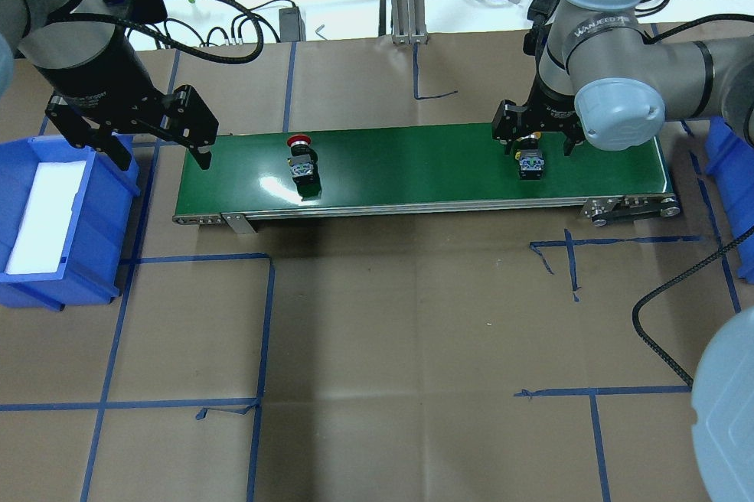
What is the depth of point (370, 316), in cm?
83.9
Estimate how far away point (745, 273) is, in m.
0.82
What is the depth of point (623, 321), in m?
0.81
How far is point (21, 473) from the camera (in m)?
0.77
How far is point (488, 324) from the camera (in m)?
0.83
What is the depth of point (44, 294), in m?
0.82
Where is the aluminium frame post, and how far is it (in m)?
(408, 5), 0.987 m
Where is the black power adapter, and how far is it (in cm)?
(292, 27), 120.9 cm
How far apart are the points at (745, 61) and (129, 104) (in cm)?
55.8
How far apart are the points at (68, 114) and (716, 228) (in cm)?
90.9
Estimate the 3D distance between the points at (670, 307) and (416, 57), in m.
0.65
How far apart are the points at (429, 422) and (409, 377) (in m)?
0.07
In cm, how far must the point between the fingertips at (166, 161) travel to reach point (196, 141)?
7.4
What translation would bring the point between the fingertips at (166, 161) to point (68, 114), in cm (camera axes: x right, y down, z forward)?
-5.9, -3.2, -7.9
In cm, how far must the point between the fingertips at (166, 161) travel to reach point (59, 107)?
11.3
